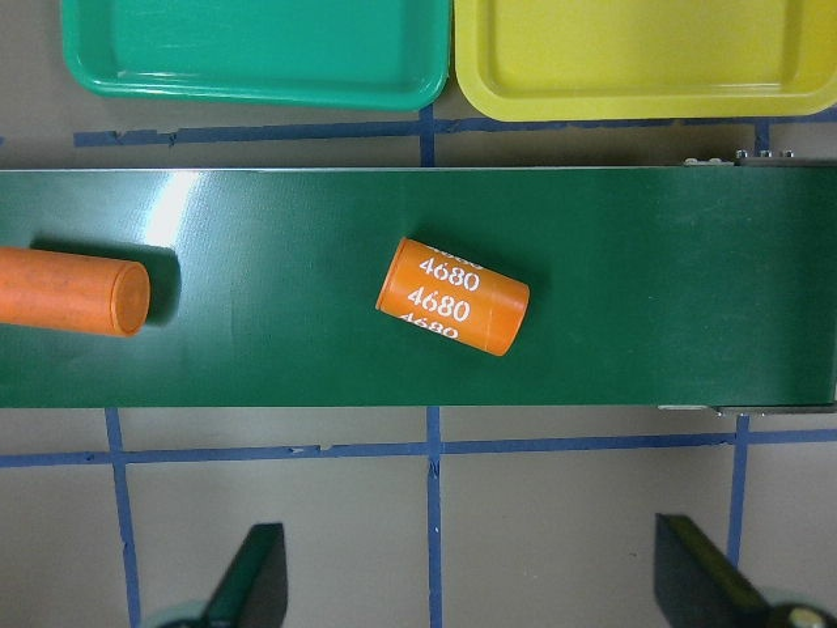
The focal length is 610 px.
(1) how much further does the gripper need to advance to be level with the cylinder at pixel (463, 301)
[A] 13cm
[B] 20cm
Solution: [B]
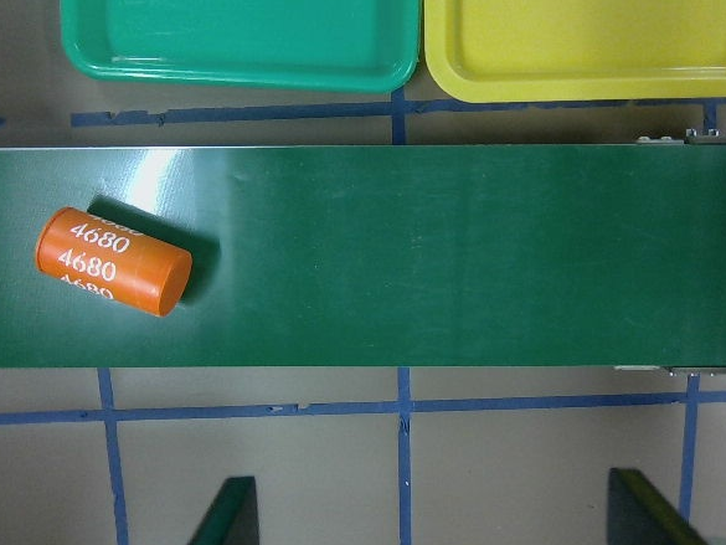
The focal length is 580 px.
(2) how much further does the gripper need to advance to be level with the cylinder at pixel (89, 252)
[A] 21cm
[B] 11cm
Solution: [A]
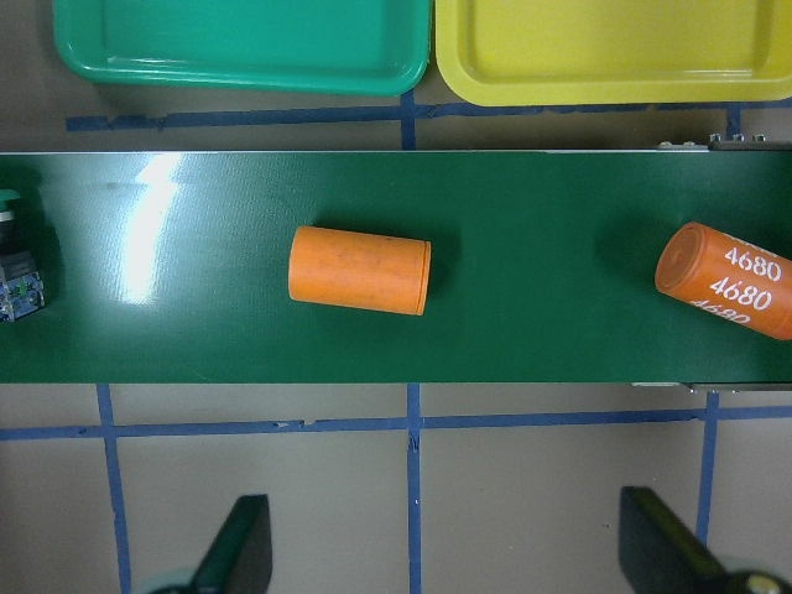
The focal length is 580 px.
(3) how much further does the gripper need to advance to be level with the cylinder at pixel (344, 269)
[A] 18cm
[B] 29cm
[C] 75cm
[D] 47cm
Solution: [A]
